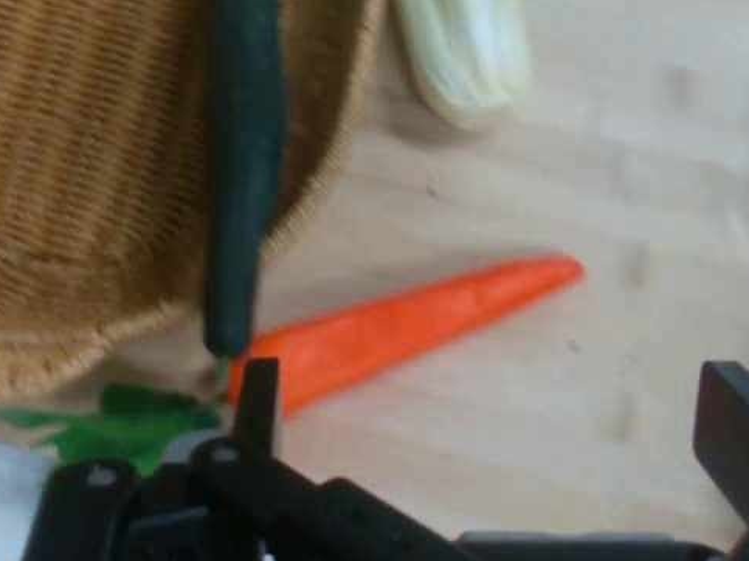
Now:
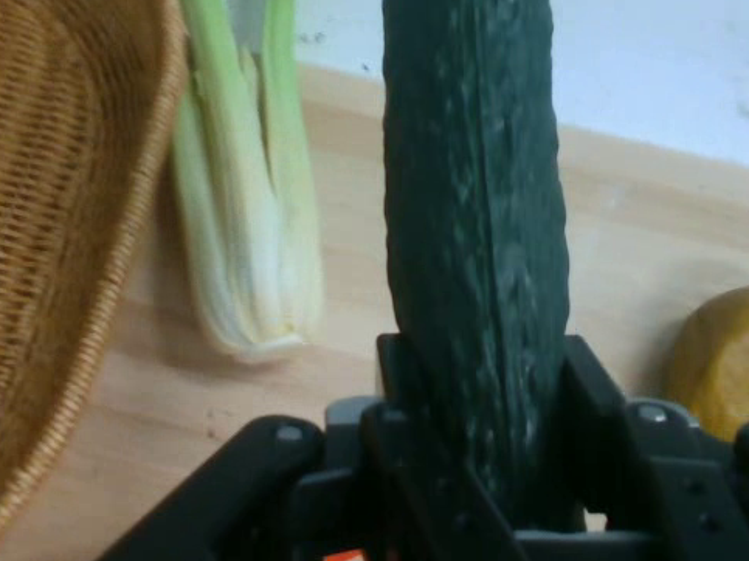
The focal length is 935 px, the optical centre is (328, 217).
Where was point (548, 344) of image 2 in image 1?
moved
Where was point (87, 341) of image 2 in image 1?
[352, 78]
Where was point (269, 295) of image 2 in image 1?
[487, 57]
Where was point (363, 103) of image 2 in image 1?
out of view
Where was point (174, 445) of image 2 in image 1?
[397, 197]
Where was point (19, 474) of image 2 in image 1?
[311, 180]
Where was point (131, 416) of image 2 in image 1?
[357, 173]
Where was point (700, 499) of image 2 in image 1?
on the gripper
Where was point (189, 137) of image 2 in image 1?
out of view
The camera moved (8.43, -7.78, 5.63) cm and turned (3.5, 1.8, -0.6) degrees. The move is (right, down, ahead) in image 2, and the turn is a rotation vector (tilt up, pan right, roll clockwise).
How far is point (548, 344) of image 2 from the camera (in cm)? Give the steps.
Match in image 1: it moved, so can't triangulate
Estimated depth: about 15.2 cm
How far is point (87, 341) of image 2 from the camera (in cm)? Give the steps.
Match in image 1: (352, 78)
Lens distortion: small
With the camera's turn undone = (352, 78) rotated by (-3.5, -1.8, 0.6) degrees = (324, 136)
Disparity in x = 324 - 87 = 237 px
Pixels from centre = 324 - 328 = -4 px
Depth = (focal length * move right - pixels from centre * move ahead) / disparity = (935 * 8.43 - (-4) * 5.63) / 237 = (7882.05 - (-22.52)) / 237 = 7904.57 / 237 = 33.4 cm
